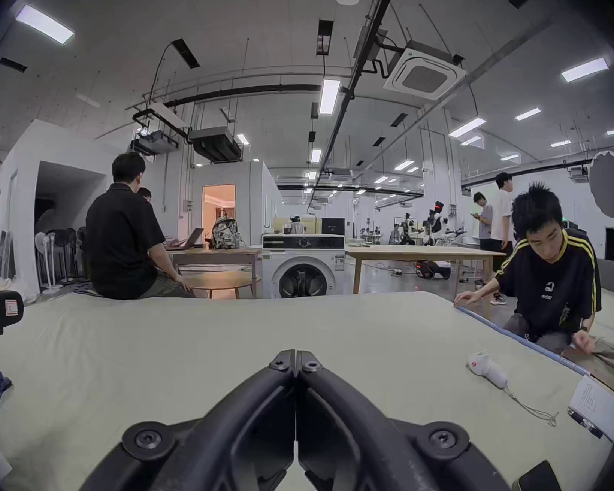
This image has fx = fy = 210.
Comparing the surface at (x=147, y=166) with the surface at (x=334, y=176), the nearer to the camera is the surface at (x=147, y=166).
The photo places the surface at (x=415, y=134) at a depth of 6.23 m.
In this image, the depth of the surface at (x=306, y=129) is roughly 7.86 m.
The front-to-back separation from the surface at (x=419, y=318) back to the surface at (x=230, y=288) is 0.91 m.
The distance separating the surface at (x=419, y=318) and the surface at (x=415, y=134) is roughly 7.70 m.
The photo places the surface at (x=445, y=325) at a depth of 0.61 m.
Measured point to point, the surface at (x=445, y=325) and the surface at (x=334, y=176) are 8.55 m apart.
